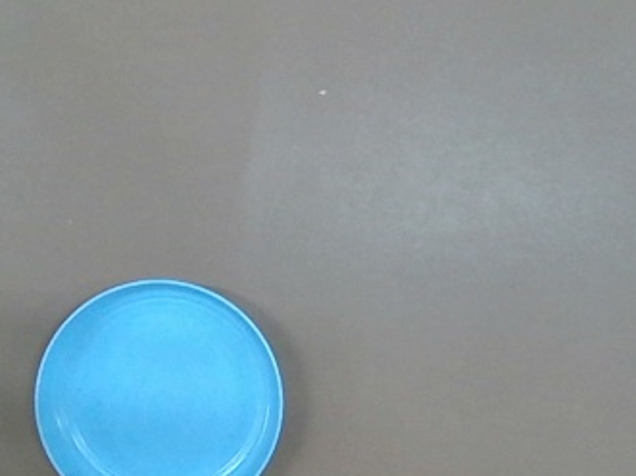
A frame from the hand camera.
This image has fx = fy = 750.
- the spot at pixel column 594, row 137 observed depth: 61.5 cm
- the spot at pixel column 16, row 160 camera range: 61.1 cm
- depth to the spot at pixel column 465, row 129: 61.4 cm
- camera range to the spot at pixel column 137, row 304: 59.8 cm
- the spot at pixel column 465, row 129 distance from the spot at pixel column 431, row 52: 6.9 cm
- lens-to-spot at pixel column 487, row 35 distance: 61.5 cm
